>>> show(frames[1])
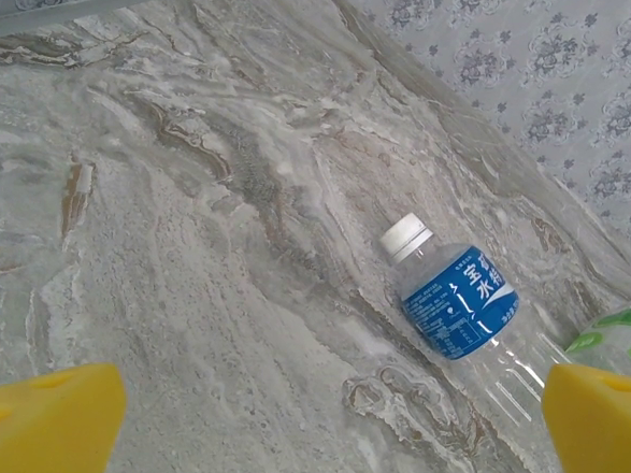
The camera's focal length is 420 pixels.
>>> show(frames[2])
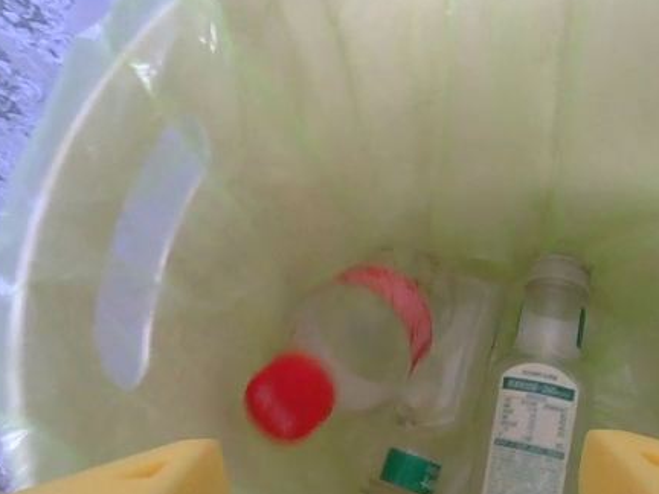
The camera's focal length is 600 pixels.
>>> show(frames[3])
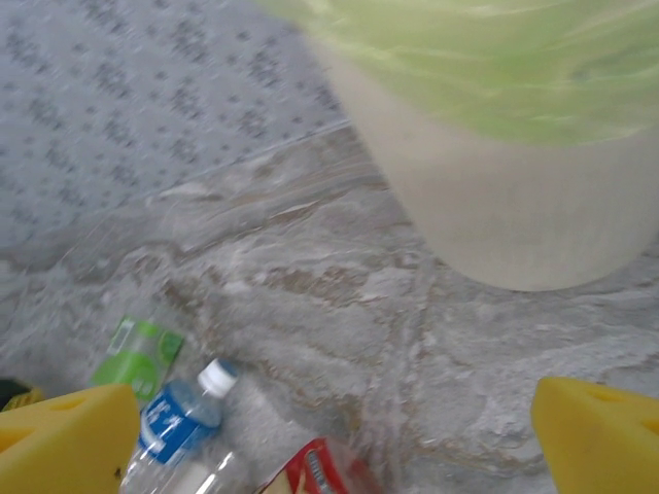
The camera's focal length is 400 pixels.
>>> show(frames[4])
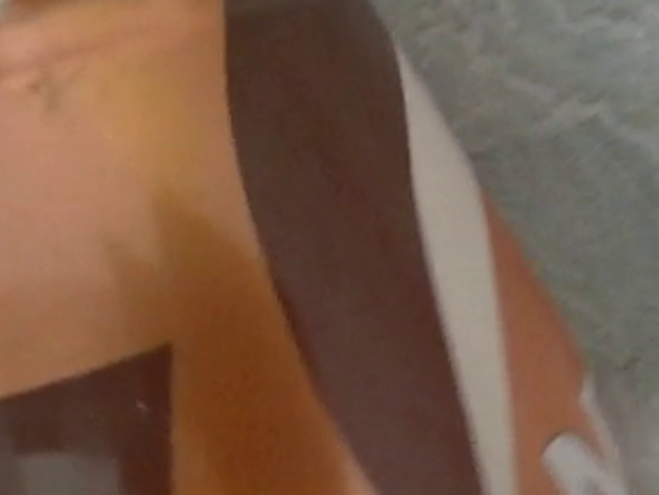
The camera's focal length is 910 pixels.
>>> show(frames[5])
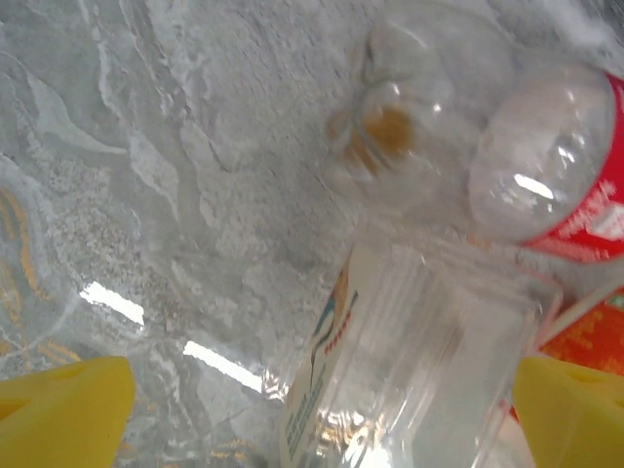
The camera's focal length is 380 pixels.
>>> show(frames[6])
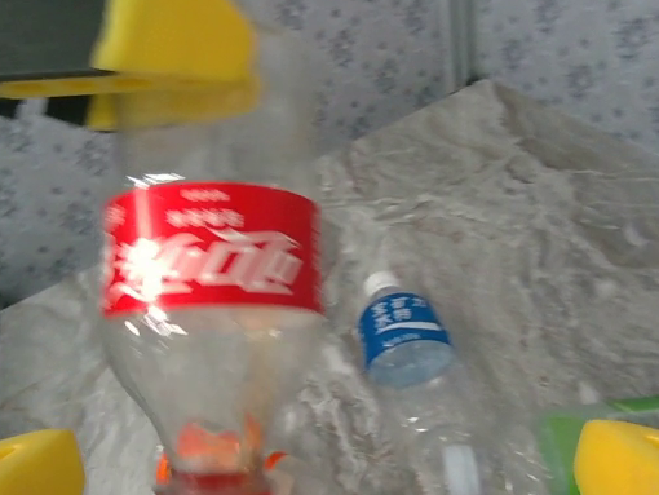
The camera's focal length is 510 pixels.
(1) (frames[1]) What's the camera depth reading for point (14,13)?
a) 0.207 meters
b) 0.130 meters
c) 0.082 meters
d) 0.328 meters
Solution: d
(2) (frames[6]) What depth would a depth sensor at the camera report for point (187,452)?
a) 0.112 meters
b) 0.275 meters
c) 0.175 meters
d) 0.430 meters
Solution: a
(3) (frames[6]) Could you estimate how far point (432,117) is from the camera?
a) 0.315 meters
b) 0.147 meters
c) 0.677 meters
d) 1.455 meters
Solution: c
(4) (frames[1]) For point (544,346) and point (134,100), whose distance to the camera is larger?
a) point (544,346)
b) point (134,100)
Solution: a
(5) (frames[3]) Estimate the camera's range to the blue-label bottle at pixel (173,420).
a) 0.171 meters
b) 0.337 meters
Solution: b
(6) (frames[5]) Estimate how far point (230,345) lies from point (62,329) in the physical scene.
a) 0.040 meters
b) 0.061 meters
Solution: b
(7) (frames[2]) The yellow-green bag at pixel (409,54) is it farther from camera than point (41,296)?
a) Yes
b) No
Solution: a
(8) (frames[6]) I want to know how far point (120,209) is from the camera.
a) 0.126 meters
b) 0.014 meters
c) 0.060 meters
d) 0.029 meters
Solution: a
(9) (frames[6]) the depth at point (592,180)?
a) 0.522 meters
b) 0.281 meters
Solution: a
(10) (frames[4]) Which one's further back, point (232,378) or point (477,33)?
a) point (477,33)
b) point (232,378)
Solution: a
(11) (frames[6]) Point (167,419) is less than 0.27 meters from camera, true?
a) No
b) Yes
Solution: b
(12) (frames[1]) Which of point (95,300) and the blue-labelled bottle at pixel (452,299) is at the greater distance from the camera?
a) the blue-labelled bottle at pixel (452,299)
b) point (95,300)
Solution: a
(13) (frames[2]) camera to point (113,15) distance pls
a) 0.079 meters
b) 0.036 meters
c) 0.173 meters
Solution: c
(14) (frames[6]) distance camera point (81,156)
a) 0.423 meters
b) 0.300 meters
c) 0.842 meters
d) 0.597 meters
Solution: d
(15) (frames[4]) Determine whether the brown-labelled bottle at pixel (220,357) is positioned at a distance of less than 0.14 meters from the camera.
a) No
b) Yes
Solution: b
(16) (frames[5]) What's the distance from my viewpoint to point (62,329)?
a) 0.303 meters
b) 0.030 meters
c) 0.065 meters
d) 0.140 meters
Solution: d
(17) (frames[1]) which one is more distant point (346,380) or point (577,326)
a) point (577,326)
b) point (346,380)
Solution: a
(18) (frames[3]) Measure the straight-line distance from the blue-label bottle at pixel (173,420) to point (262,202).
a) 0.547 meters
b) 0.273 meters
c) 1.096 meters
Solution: b
